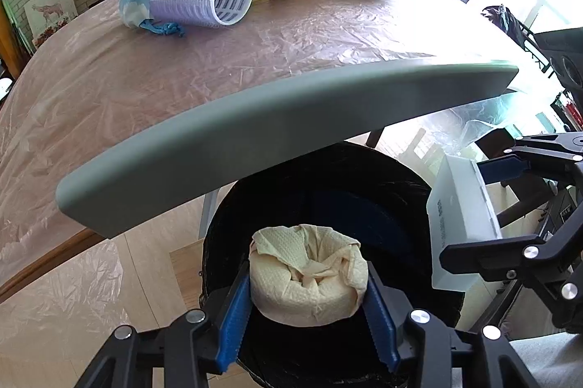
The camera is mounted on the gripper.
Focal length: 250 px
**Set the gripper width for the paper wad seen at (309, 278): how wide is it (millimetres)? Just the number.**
48

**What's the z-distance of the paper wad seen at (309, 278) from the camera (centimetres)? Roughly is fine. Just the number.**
10

